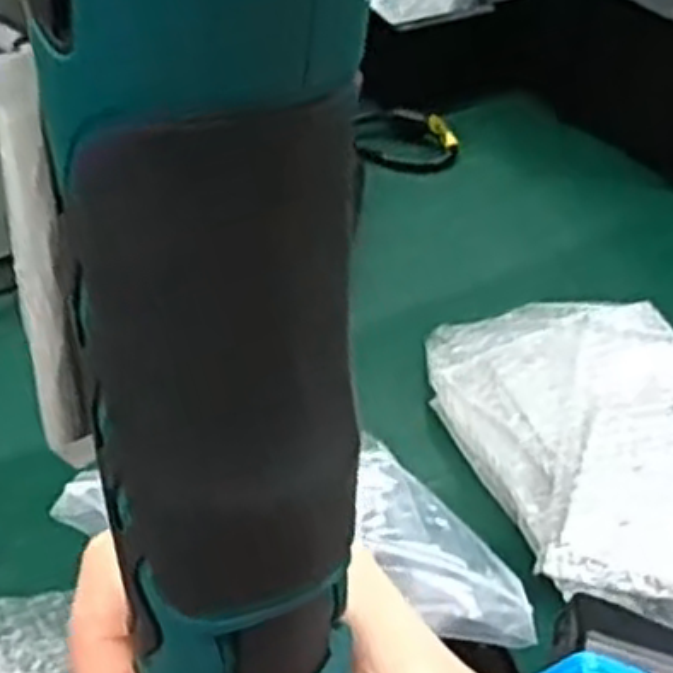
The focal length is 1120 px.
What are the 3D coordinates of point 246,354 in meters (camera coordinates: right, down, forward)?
(-0.011, 0.003, 0.143)

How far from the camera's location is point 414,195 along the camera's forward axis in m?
0.90

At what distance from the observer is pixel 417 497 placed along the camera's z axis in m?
0.40

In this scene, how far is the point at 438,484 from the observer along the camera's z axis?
64.1cm

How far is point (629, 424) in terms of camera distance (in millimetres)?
615

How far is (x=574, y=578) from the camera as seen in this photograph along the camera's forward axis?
0.54 meters

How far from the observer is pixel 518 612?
0.39 m

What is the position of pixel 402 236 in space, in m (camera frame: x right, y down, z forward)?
(0.052, -0.074, 0.880)

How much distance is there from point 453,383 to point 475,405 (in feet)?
0.08

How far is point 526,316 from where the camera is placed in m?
0.72

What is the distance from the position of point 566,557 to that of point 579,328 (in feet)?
0.62

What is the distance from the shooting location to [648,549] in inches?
21.38

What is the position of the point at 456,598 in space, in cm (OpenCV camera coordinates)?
(4.3, 9.4, 38.9)

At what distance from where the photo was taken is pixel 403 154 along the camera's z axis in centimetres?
92.7
